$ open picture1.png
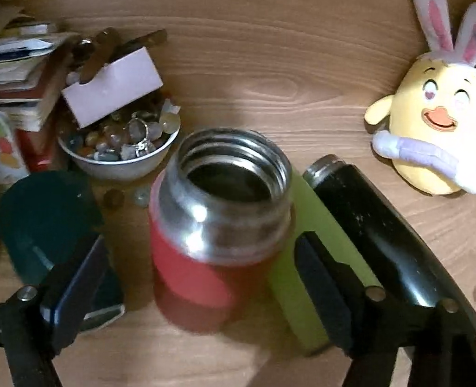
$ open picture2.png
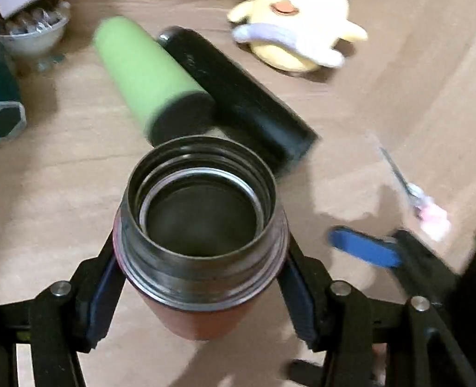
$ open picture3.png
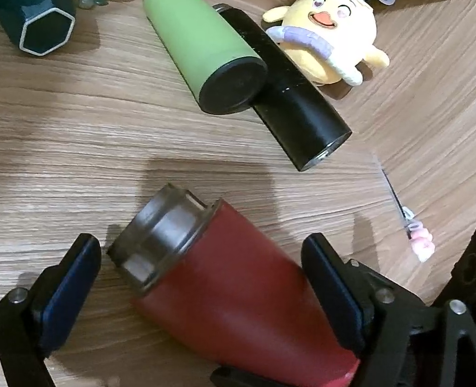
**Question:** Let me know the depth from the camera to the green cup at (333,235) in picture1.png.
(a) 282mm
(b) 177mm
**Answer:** (b) 177mm

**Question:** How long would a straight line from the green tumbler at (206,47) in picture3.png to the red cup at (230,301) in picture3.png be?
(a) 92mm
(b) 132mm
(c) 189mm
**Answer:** (c) 189mm

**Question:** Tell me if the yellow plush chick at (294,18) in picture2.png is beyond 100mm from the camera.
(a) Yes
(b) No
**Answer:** (a) Yes

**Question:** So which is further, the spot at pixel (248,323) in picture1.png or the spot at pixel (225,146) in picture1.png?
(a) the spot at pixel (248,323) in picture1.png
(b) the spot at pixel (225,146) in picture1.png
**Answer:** (a) the spot at pixel (248,323) in picture1.png

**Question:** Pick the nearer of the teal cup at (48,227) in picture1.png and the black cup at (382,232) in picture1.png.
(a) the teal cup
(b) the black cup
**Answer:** (a) the teal cup

